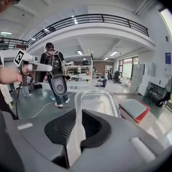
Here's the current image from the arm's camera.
Pixel (44, 47) lies at roughly 1.6 m from the camera.
Pixel (66, 43) and pixel (55, 49) are 1.1 m apart.
Seen from the camera, of pixel (55, 49) and pixel (85, 85) the further one is pixel (55, 49).
Pixel (116, 93) appears at a camera distance of 2.5 m.
The distance between the camera and pixel (66, 43) comes out to 2.3 m.
As far as I can tell, pixel (93, 45) is 2.8 m from the camera.
Along the camera's viewing axis, pixel (54, 111) is 1.1 m out.
